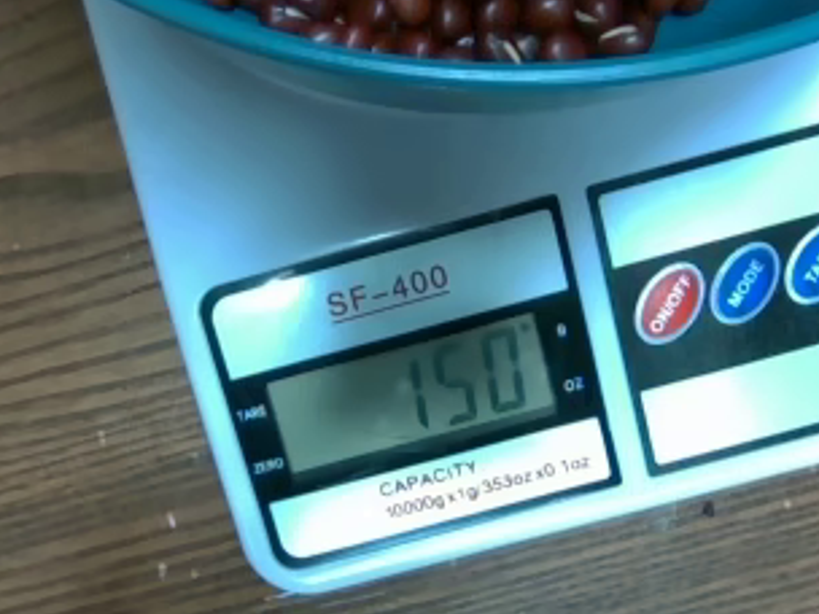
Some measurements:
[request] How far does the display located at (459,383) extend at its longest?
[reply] 0.052m
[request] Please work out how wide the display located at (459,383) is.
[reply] 0.019m
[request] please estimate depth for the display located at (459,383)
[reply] 0.164m
